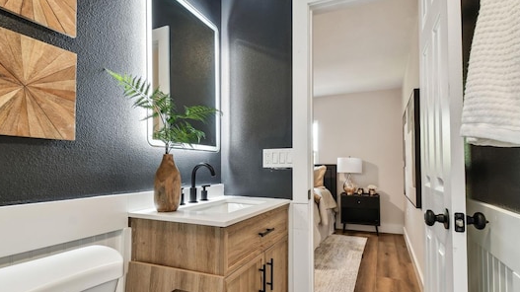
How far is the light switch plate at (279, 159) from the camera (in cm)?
167.8
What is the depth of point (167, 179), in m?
1.196
